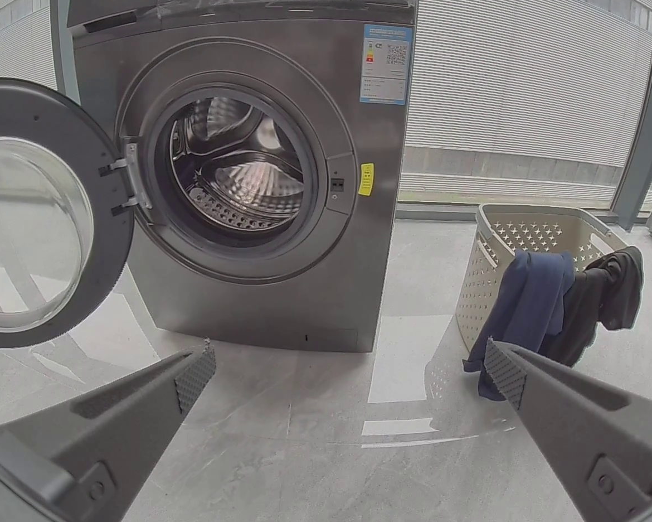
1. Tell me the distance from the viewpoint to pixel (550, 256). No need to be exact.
18 inches
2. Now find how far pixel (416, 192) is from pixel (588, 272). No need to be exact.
36 inches
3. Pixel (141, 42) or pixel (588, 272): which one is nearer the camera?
Pixel (141, 42)
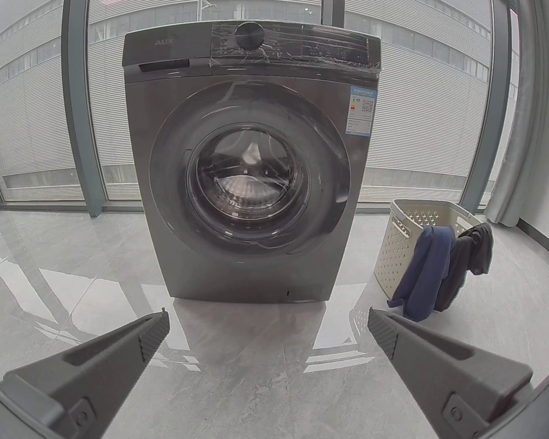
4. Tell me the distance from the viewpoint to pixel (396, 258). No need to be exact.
29 inches
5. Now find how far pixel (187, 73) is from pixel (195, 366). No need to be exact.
30 inches
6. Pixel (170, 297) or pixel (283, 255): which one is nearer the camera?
Pixel (283, 255)
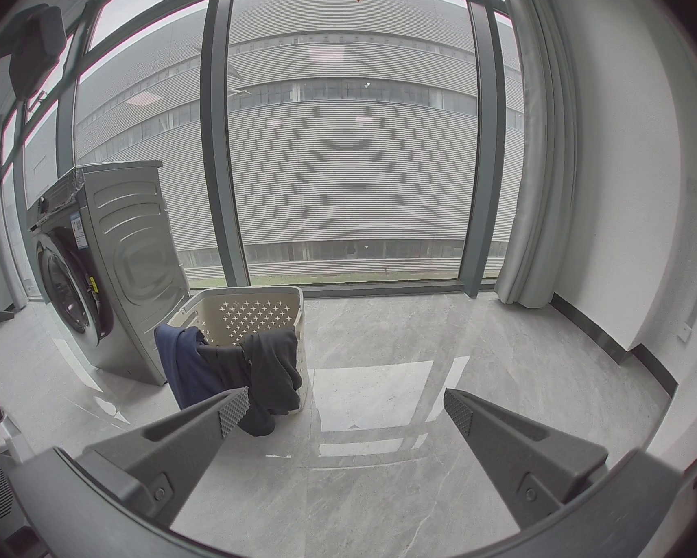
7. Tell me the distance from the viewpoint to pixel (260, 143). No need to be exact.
38 inches
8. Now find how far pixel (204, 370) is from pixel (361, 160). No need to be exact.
45 inches
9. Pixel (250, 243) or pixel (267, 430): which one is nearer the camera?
Pixel (267, 430)
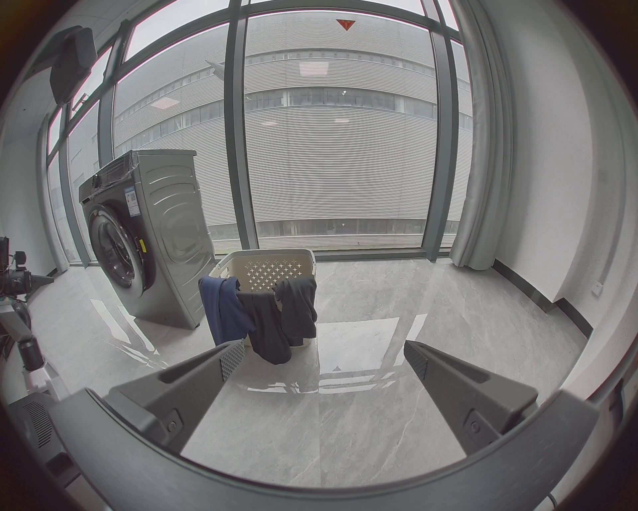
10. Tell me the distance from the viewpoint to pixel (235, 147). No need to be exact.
35 inches
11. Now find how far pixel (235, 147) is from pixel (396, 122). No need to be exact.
44 inches
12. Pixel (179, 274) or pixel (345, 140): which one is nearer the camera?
Pixel (179, 274)
